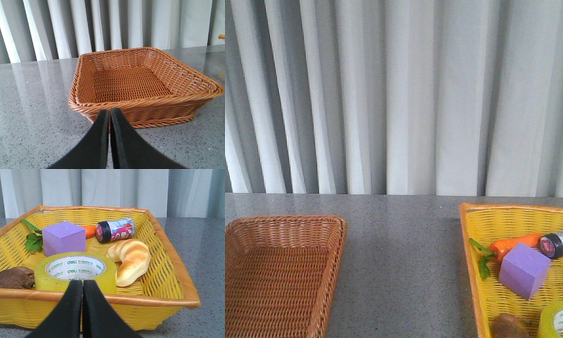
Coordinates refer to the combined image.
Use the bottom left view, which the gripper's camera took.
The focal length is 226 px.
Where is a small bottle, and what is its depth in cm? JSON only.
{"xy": [115, 229], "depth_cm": 49.0}
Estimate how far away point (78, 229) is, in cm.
42.4
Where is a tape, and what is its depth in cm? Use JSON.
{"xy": [75, 272], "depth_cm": 34.5}
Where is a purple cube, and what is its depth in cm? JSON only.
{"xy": [64, 238], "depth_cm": 39.4}
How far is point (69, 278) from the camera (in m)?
0.35
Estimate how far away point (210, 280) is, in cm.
37.4
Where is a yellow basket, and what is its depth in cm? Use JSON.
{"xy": [42, 308], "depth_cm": 23.5}
